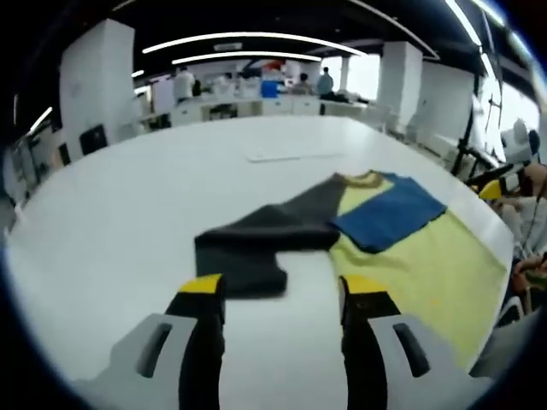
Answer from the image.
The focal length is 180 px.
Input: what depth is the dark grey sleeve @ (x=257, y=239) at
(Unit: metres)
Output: 0.210 m
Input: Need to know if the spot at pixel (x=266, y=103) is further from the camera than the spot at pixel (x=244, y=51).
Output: no
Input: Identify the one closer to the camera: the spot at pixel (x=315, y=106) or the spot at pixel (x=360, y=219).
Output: the spot at pixel (x=360, y=219)
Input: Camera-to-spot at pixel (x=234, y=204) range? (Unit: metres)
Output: 0.291 m
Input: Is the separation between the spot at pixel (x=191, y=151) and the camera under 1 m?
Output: yes
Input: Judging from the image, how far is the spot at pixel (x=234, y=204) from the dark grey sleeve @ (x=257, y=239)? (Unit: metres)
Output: 0.102 m
